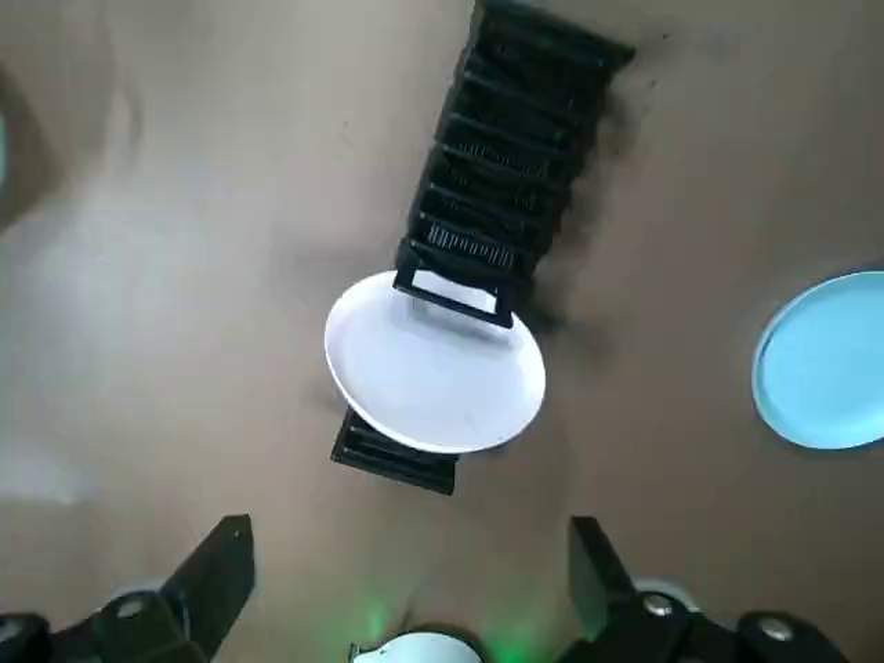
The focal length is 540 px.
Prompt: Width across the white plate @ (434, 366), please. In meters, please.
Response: 0.181 meters

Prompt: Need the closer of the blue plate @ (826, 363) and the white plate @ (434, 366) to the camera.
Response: the white plate

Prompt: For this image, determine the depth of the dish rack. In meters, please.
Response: 0.436 meters

